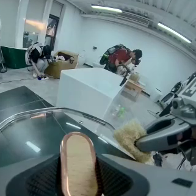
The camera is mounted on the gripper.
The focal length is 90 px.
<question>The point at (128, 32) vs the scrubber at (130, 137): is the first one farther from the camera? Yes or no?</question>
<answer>yes</answer>
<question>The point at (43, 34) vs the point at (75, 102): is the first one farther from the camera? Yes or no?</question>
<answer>yes</answer>
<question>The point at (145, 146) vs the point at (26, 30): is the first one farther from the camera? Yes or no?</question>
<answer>no</answer>
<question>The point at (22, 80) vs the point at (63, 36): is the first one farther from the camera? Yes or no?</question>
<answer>no</answer>
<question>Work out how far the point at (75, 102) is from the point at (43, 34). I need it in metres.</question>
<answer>about 3.50 m</answer>
